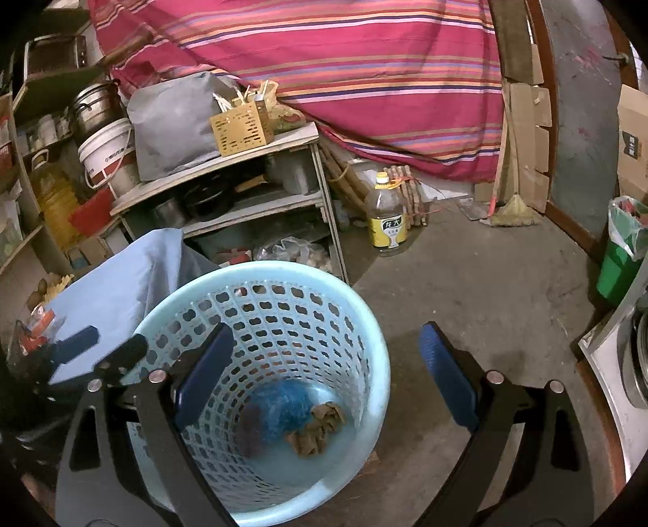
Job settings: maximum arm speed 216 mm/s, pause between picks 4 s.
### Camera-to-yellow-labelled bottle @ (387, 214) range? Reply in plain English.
Relative to the camera, the yellow-labelled bottle @ (387, 214) sits at a depth of 93.2 cm.

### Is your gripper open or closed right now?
Your gripper is open.

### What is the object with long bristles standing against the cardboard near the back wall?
It is a broom.

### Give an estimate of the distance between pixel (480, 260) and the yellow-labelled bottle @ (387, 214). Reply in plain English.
Between pixel (480, 260) and the yellow-labelled bottle @ (387, 214), the distance is 43.8 cm.

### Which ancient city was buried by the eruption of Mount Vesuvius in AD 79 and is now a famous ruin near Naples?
Pompeii

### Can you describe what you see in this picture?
A pale blue perforated basket holding a blue plastic bag and a brown crumpled item sits on a concrete floor, with cluttered shelves, a bottle, a broom and a striped pink cloth behind it.

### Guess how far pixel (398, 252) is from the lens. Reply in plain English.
The depth of pixel (398, 252) is 102.7 cm.

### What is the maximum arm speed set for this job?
The maximum arm speed is 216 mm/s.

